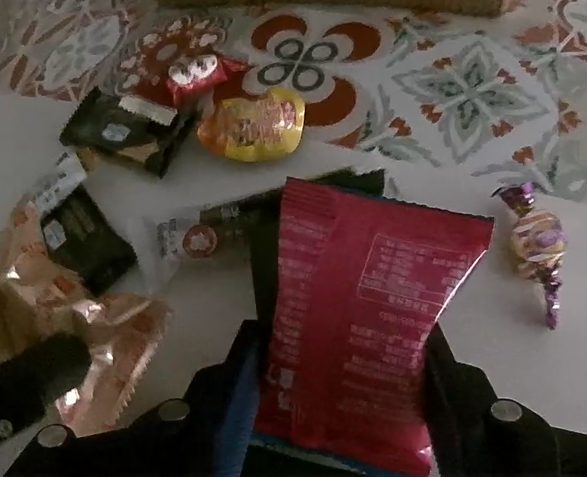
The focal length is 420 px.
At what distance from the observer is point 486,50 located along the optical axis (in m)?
0.193

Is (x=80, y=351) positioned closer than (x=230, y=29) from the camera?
Yes

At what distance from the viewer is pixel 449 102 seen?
0.182 meters

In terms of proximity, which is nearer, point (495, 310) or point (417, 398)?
point (417, 398)

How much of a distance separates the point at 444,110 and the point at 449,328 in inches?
3.97

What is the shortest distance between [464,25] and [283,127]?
0.416 feet

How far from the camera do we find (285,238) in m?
0.107

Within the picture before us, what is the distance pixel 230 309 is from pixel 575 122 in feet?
0.582

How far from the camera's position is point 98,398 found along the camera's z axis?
0.401 feet

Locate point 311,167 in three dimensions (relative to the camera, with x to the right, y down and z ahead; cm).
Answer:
(0.7, -3.0, 18.0)

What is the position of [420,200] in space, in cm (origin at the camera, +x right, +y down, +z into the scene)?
(5.0, -1.5, 16.3)

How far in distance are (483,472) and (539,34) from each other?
231mm

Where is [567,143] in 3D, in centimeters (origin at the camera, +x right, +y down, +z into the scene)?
(12.4, -4.3, 16.1)

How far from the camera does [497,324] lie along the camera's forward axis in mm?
136

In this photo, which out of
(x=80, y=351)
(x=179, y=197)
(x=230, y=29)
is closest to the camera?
(x=80, y=351)

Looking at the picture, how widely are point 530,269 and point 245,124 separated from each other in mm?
127

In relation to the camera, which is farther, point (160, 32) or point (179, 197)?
point (160, 32)

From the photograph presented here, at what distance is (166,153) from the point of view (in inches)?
7.38

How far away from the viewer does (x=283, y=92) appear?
17.9cm

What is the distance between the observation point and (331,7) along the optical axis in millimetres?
227

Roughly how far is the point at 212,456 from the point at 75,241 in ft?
0.465

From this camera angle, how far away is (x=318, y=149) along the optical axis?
18.3 cm

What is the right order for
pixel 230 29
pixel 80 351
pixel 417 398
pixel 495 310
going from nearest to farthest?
pixel 417 398 < pixel 80 351 < pixel 495 310 < pixel 230 29
